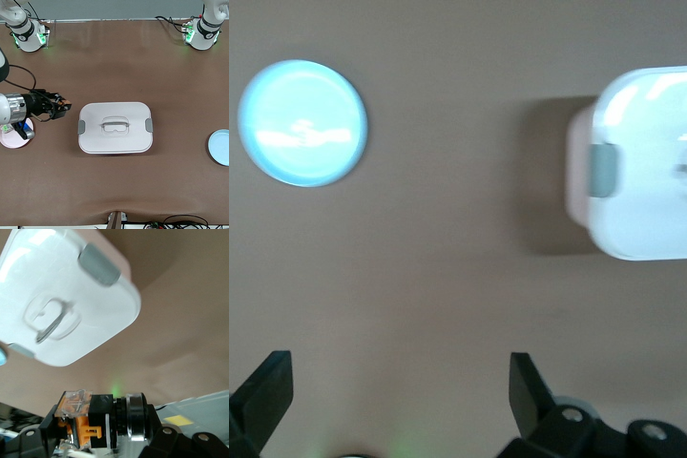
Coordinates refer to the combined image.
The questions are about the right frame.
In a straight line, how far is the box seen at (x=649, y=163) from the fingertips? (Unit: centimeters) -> 43.6 cm
